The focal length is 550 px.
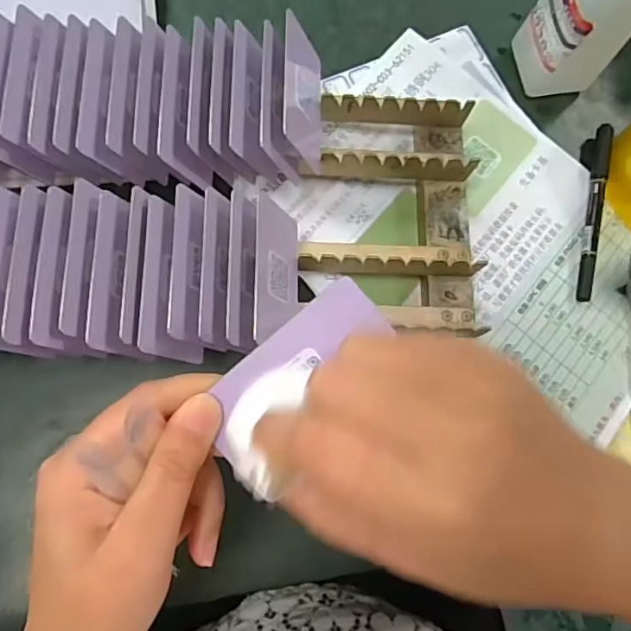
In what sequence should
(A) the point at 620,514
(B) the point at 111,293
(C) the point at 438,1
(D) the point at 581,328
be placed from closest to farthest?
1. (A) the point at 620,514
2. (B) the point at 111,293
3. (D) the point at 581,328
4. (C) the point at 438,1

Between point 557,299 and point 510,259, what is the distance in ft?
0.141

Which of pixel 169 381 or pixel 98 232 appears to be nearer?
pixel 169 381

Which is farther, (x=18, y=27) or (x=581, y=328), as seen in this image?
(x=581, y=328)

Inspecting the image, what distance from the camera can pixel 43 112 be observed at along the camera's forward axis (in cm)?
30.1

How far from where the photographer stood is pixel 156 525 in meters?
0.198

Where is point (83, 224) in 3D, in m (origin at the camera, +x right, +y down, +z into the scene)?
(-0.124, -0.049, 0.291)

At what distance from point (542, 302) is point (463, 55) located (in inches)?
7.91

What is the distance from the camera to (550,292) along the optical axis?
388 mm

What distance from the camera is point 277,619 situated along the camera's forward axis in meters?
0.409

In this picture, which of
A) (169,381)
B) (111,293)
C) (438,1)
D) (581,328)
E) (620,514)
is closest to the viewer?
(620,514)

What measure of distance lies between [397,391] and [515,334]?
23.9 cm

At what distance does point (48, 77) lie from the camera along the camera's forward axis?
0.304m

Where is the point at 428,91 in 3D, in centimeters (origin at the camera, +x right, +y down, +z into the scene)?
(8.6, -17.2, 41.8)

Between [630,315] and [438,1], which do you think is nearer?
[630,315]

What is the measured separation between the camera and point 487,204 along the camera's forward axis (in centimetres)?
39.9

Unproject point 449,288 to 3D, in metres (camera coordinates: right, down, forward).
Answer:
(0.088, -0.018, 0.363)

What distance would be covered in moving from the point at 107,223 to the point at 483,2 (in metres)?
0.352

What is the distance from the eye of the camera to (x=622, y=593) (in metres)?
0.180

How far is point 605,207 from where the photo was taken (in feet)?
1.348

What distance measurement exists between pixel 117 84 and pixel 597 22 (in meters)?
0.303

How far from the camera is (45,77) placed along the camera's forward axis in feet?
0.996

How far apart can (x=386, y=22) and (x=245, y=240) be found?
0.240m
